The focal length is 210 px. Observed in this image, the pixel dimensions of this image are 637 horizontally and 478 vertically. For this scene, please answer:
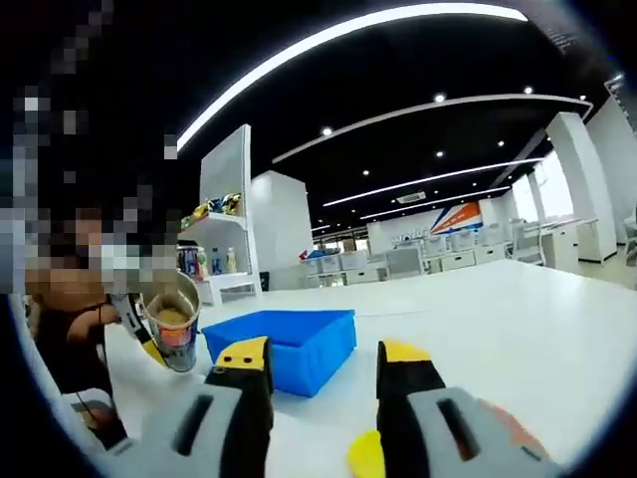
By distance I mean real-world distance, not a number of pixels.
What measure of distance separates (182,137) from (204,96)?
1.823ft

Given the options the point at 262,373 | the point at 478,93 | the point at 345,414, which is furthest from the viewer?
the point at 478,93

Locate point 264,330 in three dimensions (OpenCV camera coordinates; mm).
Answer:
(-141, 195, 413)

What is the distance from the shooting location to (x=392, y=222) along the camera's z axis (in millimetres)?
5436

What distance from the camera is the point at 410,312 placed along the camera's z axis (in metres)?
0.48

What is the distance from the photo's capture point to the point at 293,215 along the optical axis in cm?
347.7

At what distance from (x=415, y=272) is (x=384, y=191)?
325.6 cm

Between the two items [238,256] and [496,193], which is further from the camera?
[496,193]

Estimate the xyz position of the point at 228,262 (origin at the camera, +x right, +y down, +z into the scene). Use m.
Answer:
(-0.662, 0.146, 1.270)

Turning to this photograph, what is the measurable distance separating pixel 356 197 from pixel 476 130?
321.2 centimetres

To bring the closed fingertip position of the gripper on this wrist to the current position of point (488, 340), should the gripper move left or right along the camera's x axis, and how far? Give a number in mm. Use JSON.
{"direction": "right", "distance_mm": 230}

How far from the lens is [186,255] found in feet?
3.96

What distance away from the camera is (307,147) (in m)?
3.15

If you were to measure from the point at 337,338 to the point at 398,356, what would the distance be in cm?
21.3

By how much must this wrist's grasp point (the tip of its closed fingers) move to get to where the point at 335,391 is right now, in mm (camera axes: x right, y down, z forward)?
(-3, 131, 82)

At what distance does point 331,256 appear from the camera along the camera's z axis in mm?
2822

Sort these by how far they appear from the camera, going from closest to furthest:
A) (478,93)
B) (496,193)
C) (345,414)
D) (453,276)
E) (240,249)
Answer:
(345,414)
(453,276)
(240,249)
(478,93)
(496,193)

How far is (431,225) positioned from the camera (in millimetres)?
5298

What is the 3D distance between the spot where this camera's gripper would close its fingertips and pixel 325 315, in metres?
0.25

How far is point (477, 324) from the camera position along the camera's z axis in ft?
0.96

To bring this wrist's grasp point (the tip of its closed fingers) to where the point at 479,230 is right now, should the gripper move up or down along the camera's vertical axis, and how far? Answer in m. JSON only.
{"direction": "up", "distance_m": 0.166}

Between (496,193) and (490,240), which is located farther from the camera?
(496,193)

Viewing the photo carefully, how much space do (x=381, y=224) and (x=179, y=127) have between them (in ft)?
16.23

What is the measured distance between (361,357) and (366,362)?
2.4 cm

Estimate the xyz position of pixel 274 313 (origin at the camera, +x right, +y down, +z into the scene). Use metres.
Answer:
(-0.116, 0.155, 0.417)

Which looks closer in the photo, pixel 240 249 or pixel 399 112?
pixel 240 249

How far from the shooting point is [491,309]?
1.084ft
